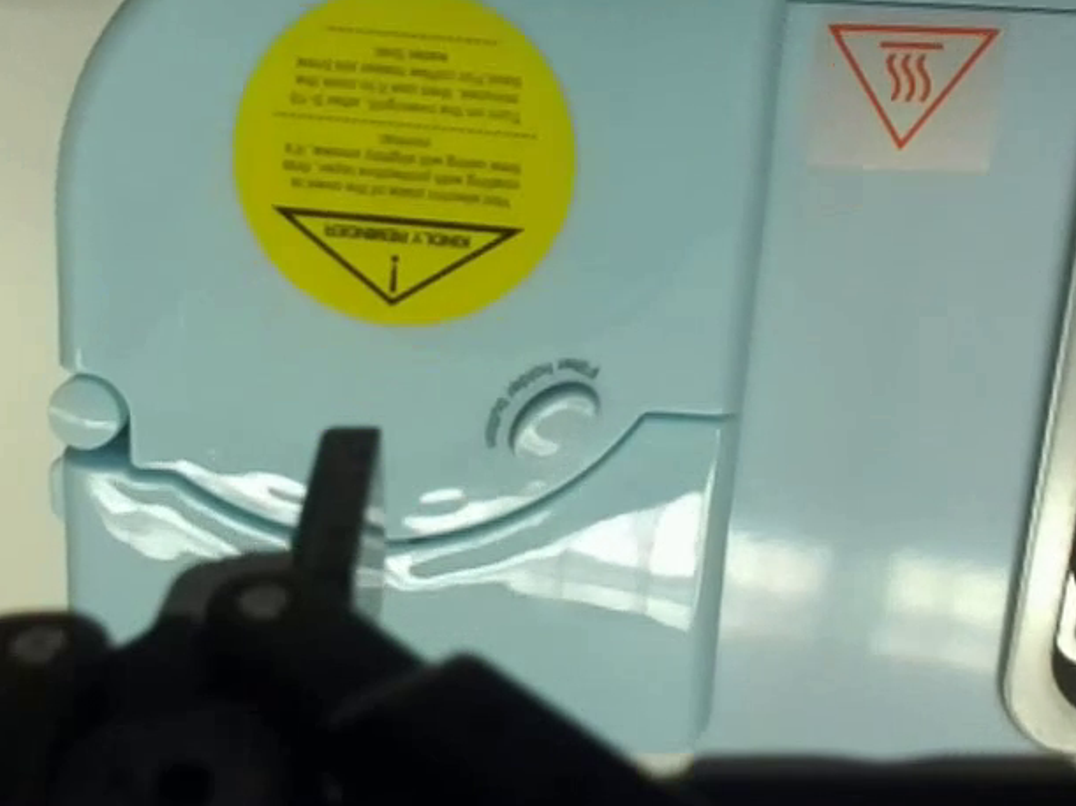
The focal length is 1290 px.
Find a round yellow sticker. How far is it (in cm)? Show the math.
Position in the image: (402, 129)
Endpoints: (235, 154), (573, 154)
Size in the image = 573 - 235 = 338 px
Actual size: about 6.4 cm
Distance = focal length * actual size / size in the image = 1290 * 6.4 / 338 = 24.4 cm
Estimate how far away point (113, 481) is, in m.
0.263
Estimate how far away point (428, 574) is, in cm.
26.7
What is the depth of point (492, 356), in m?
0.253
